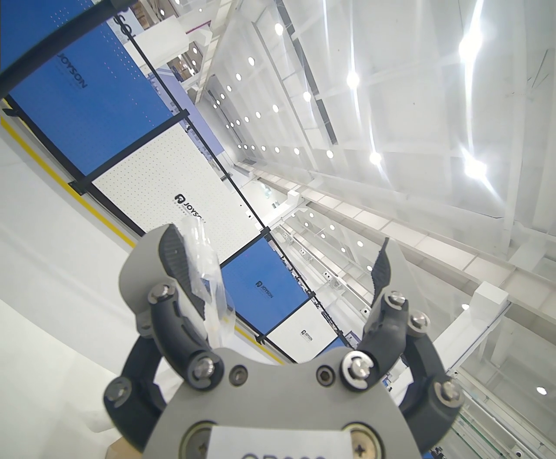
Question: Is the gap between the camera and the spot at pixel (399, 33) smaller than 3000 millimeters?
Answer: No.

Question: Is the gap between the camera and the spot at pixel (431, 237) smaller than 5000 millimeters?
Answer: No.

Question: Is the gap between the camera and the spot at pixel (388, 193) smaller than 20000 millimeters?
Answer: Yes.

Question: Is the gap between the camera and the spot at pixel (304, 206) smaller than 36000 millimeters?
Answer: Yes.

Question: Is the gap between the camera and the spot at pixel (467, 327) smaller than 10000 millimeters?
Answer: Yes.

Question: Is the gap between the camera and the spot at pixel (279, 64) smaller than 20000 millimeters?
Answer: Yes.

